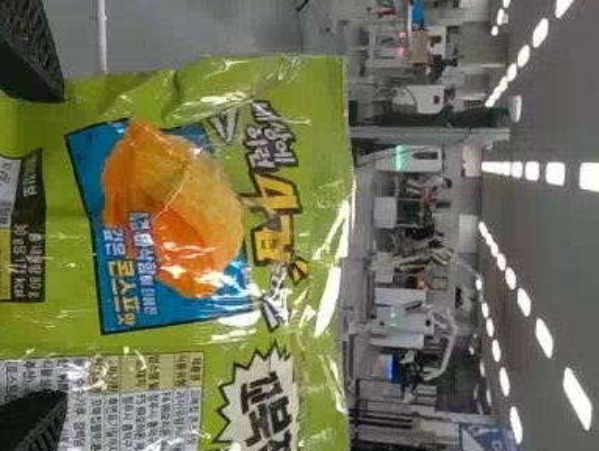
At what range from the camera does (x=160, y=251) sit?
187 mm

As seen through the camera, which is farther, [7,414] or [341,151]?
[341,151]

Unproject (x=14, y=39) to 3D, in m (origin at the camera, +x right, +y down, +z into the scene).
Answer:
(-0.060, -0.039, 0.132)

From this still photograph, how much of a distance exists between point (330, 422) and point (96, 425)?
0.09m

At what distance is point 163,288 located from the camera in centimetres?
18.8

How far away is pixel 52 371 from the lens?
180mm

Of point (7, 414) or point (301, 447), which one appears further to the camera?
point (301, 447)

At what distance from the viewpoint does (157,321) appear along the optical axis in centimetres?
18.8

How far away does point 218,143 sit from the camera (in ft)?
0.68

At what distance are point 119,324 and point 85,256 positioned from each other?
0.076ft

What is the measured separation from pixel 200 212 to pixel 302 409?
81mm

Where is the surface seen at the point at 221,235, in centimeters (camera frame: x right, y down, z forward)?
(-2.5, 0.3, 19.6)

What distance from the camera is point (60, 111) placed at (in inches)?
7.69

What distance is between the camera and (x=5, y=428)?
14.1 centimetres

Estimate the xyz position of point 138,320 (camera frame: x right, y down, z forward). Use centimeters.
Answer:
(-4.9, 2.9, 18.6)

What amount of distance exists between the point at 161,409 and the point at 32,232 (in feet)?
0.22

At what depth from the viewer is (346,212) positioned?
22.4cm

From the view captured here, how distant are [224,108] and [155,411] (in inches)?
4.02

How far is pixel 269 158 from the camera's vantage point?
21.2cm

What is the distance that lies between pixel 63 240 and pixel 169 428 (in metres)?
0.07
